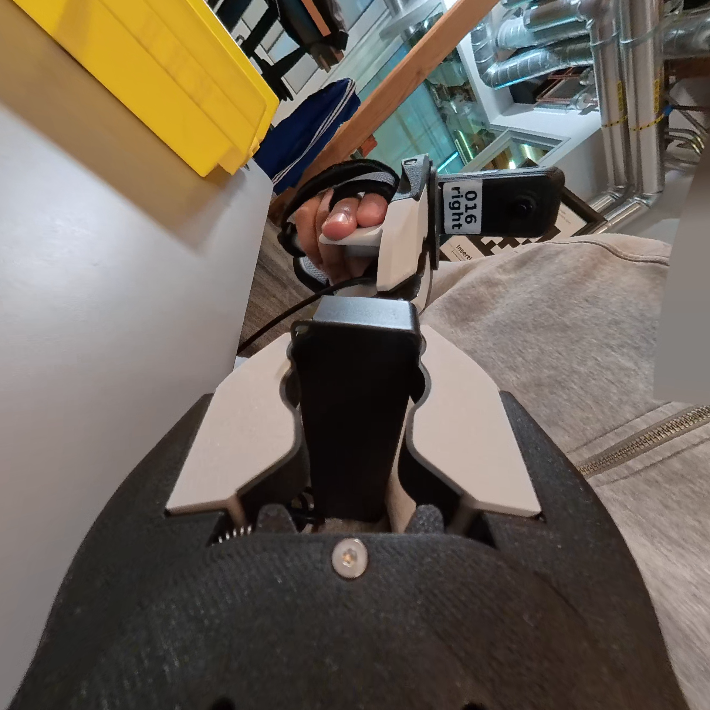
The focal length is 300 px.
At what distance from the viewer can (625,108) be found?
209.8 cm

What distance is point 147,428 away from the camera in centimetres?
13.2

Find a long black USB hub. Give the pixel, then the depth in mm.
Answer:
(353, 403), 116 mm

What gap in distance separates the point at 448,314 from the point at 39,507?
30.5 cm

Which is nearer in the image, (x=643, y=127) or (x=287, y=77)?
(x=643, y=127)

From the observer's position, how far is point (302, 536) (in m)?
0.05

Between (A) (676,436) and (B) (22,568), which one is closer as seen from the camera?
(B) (22,568)

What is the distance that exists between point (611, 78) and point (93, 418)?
10.619ft

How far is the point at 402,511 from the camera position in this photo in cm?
18.5

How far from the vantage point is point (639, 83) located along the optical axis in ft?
6.20

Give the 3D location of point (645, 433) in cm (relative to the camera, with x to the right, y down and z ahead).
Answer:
(17.5, 4.7, 18.0)

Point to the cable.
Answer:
[275,320]

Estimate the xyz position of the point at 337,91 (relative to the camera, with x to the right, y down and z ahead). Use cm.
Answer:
(-9.3, -140.1, 158.4)

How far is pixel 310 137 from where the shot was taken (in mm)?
1652

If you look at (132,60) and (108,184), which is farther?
(132,60)

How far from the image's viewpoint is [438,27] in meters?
2.10

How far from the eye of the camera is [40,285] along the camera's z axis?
13.0 centimetres

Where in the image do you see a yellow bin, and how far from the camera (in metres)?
[154,77], 0.263 metres

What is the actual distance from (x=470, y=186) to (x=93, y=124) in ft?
0.95

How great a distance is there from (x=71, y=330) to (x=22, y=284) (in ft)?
0.08
